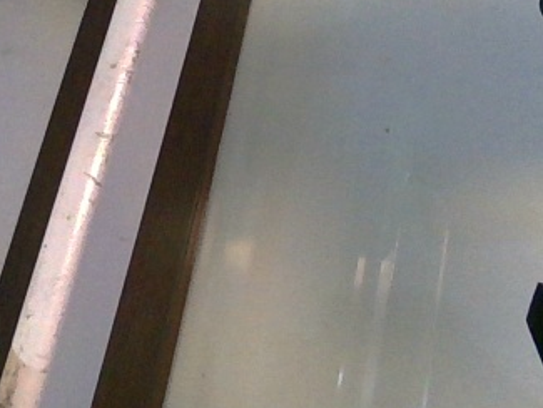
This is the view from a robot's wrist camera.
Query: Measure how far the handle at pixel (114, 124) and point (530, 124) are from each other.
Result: They're about 8 inches apart.
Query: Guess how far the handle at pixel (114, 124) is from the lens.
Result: 4 inches, roughly.
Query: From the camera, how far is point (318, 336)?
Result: It's 10 inches away.
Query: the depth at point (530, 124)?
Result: Its depth is about 10 inches.
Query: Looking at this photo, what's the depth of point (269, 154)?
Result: 11 inches.
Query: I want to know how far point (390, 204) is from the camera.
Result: That's 10 inches.
